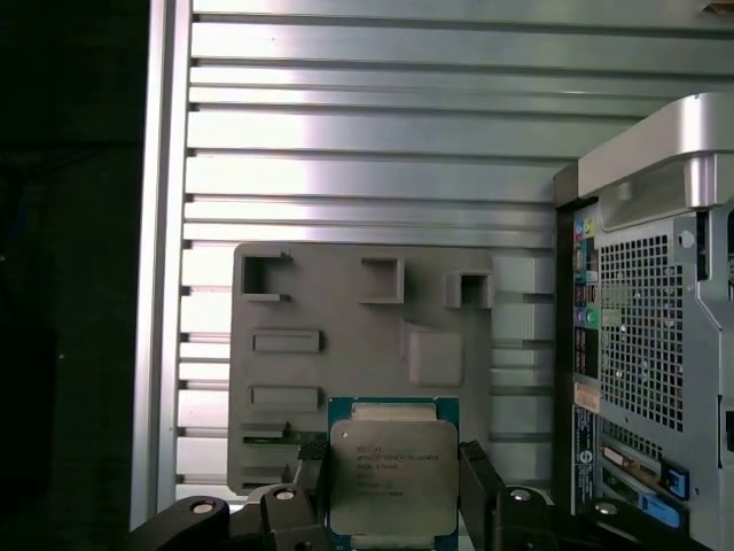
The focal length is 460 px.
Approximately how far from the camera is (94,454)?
1188 millimetres

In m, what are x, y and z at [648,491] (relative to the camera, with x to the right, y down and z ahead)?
(0.177, 0.132, 0.281)

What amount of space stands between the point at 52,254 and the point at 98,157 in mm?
286

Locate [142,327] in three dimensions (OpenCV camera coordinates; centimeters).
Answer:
(-18.9, 4.0, 38.5)

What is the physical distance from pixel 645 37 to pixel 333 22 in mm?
277

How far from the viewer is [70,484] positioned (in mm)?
1182

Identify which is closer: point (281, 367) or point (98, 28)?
point (281, 367)

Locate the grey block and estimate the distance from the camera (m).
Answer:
(343, 344), 0.381 m

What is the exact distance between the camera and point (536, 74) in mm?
398

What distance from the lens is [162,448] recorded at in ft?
1.256

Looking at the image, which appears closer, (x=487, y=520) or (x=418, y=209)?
(x=487, y=520)

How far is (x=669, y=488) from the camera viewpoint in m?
0.252

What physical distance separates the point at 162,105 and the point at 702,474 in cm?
46.0

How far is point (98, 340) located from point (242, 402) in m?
1.027

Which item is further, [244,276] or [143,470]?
[143,470]

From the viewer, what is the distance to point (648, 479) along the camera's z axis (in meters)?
0.285

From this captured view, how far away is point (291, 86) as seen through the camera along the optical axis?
1.297 feet

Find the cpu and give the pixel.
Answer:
[388,471]

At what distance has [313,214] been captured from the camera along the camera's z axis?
392 millimetres
